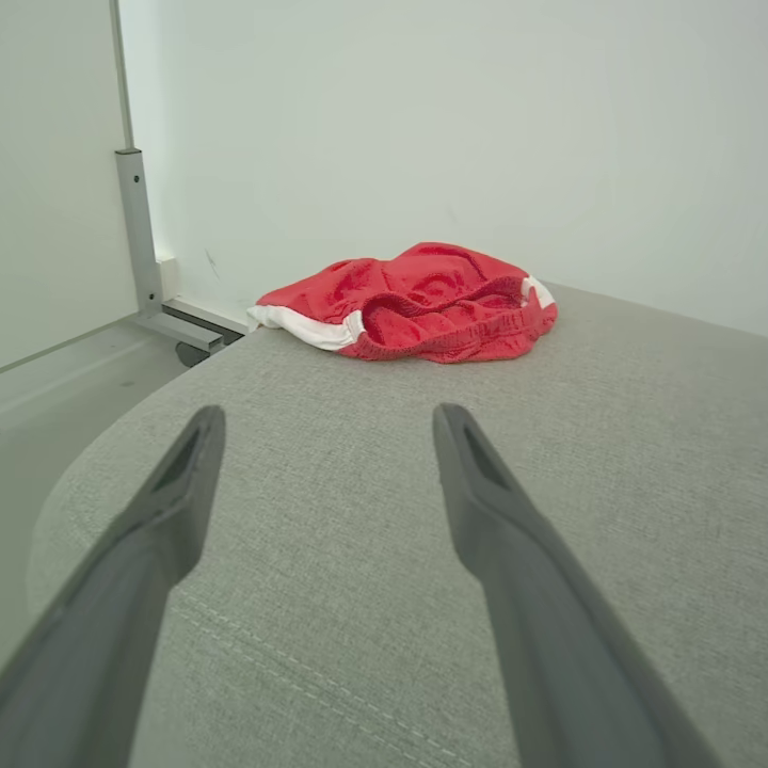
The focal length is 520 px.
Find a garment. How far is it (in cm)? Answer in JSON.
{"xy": [412, 305], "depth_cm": 39.7}
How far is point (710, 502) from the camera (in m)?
0.258
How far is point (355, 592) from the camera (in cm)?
23.3
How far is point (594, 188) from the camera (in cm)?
63.3
